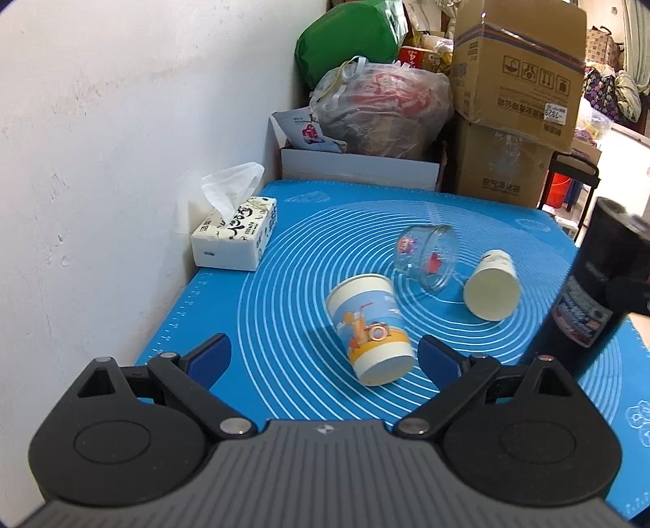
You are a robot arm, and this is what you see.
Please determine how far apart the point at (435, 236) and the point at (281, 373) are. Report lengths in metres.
~0.223 m
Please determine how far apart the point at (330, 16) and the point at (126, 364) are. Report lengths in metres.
~0.884 m
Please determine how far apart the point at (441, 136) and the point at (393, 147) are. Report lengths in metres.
~0.204 m
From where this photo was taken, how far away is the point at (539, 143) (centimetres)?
~53.2 cm
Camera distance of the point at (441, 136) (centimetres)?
~73.6 cm
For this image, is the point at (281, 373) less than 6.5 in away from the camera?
nope
